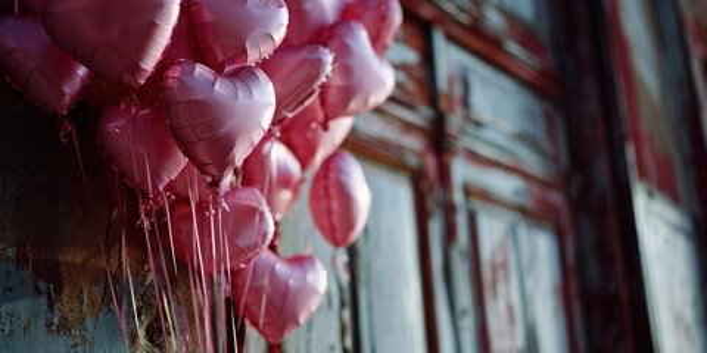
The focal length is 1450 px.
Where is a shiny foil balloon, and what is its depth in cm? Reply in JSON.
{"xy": [217, 113], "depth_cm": 475.9}
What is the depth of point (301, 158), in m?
5.991
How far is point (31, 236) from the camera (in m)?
5.289
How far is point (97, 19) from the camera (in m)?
4.739
